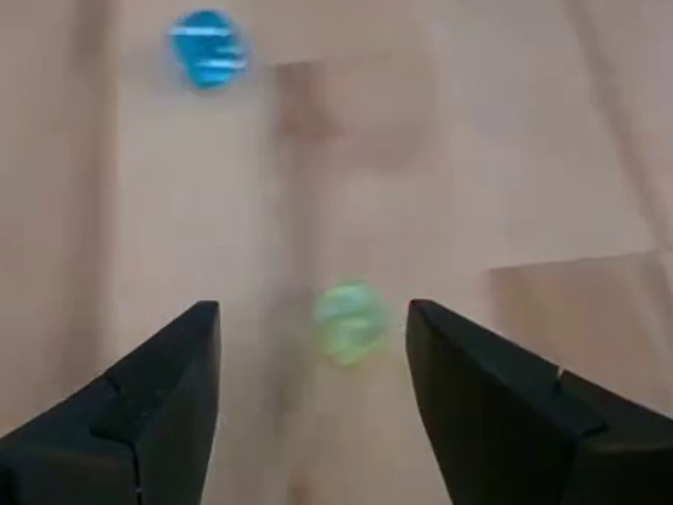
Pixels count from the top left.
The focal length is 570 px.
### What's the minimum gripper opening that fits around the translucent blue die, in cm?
1.6 cm

